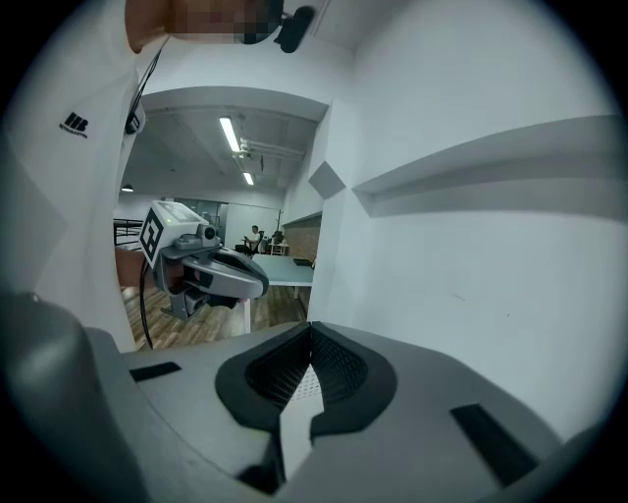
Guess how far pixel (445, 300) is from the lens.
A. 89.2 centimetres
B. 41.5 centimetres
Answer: B
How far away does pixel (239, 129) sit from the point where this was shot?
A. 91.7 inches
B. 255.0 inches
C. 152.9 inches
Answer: A
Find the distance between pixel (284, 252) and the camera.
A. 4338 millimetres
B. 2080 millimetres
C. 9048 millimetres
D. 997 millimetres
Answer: A
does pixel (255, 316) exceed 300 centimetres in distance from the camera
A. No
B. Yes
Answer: A
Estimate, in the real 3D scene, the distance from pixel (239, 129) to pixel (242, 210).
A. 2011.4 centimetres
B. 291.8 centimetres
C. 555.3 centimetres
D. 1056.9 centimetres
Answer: B
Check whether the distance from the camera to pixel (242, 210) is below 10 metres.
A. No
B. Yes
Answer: B
